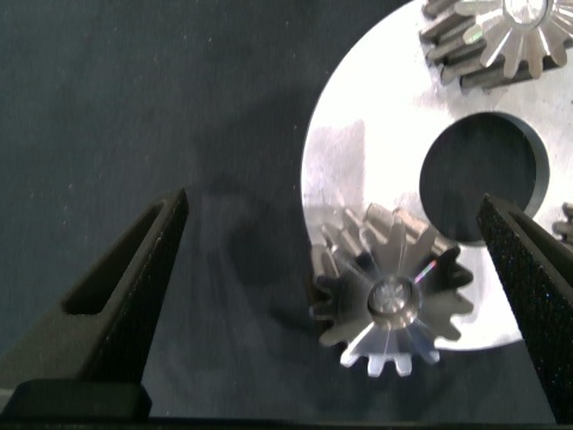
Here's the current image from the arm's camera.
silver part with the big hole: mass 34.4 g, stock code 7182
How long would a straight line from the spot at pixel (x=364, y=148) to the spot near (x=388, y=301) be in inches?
2.3

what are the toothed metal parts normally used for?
passing on turning motion

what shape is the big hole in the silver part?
round

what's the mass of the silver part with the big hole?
its mass is 34.4 g.

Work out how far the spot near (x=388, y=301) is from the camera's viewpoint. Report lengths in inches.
4.5

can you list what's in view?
there are some metal gears, a round silver plate with a hole in it, and two black gripper fingers over a dark surface.

